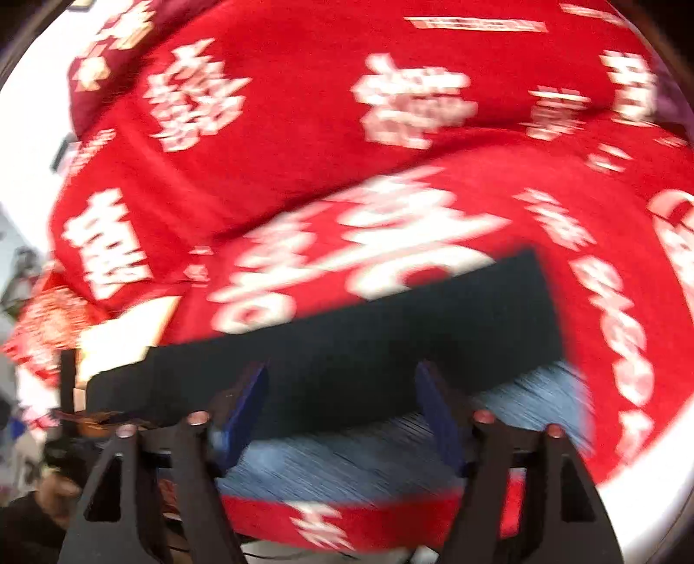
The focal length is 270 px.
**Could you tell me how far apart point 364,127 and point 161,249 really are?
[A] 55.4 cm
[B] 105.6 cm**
A

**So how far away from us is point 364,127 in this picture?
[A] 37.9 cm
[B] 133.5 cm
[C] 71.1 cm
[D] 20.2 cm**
A

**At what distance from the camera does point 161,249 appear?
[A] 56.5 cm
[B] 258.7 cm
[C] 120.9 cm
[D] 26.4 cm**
A

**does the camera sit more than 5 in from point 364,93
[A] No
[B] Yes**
B

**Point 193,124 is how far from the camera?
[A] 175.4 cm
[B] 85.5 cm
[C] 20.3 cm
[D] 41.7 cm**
D

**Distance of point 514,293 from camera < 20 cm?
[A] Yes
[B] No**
A

